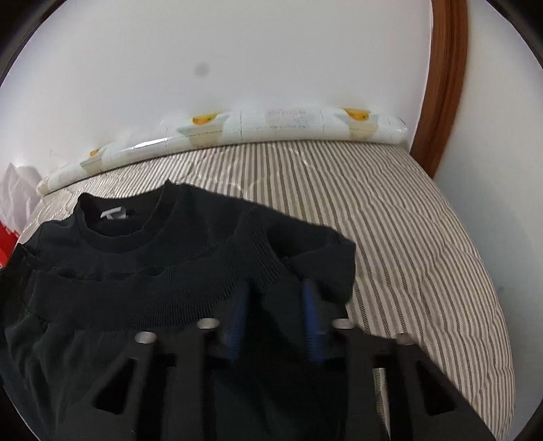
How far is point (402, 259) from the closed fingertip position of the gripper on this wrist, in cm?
13.9

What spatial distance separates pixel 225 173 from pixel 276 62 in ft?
0.676

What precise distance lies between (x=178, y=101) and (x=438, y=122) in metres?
0.517

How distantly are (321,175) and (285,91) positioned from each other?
172 millimetres

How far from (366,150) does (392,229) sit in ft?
0.555

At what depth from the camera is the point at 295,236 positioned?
0.532 ft

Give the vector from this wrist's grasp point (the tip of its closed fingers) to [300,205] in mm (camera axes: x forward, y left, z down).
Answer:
(98, -27, -66)

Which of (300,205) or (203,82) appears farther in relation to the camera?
(203,82)

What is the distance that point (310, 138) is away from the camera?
1.000 feet

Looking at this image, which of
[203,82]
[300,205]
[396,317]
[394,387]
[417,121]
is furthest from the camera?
[417,121]

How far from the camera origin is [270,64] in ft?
0.842

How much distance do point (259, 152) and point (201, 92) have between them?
0.512 ft

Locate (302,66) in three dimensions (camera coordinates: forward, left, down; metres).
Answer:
(0.261, -0.046, -0.271)

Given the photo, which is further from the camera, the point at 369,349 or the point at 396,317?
the point at 396,317

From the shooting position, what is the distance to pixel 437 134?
310 mm

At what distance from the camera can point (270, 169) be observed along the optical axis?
0.270m

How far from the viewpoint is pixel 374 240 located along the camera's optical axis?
197 millimetres

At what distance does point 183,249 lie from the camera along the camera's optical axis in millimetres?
168

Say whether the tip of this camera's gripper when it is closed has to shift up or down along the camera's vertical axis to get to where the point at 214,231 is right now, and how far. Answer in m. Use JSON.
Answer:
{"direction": "up", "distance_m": 0.037}

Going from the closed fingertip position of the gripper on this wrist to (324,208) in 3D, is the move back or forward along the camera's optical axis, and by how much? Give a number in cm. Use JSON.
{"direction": "forward", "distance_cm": 9.6}

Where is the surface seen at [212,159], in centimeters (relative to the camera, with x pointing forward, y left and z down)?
(28.9, 9.2, -10.8)

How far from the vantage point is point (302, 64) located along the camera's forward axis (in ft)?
0.847

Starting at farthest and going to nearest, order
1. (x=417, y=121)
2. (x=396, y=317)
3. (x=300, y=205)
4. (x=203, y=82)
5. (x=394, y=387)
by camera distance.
(x=417, y=121), (x=203, y=82), (x=300, y=205), (x=396, y=317), (x=394, y=387)

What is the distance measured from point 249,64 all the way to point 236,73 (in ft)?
0.086

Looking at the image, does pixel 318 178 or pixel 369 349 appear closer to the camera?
pixel 369 349

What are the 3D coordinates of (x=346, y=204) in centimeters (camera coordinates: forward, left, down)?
(22.7, -8.2, -3.2)

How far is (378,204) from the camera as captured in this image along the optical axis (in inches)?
9.03
